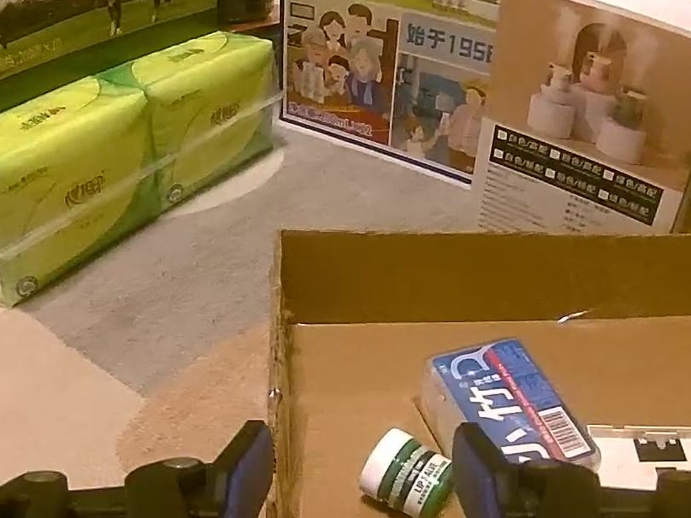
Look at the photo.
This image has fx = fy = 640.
If you ran np.flipud on the photo, which side would the white humidifier box near (605, 115) appear on, left or right?
right
Poking the white humidifier box near (605, 115) so it moves away from the image's vertical centre line: left or right side?
left
